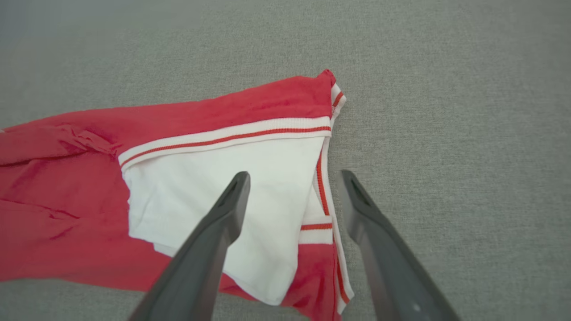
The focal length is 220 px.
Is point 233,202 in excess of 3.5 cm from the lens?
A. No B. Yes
B. Yes
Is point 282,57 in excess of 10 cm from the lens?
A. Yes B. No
A. Yes
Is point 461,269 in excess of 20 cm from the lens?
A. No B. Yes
A. No
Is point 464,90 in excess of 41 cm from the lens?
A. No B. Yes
A. No
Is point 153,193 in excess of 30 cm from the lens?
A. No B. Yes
A. No
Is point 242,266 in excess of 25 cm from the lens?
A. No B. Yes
A. No
